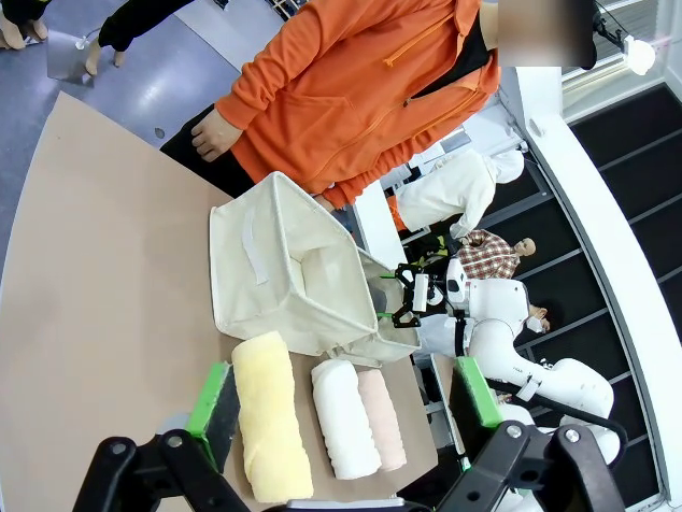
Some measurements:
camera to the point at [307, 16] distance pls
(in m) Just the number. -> 0.560
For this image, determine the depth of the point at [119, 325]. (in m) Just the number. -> 0.374
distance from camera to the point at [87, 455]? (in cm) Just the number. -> 27.0
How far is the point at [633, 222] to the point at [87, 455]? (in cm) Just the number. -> 458.5
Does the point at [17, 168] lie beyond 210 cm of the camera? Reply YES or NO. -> NO
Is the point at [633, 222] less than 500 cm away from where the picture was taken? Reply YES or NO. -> YES
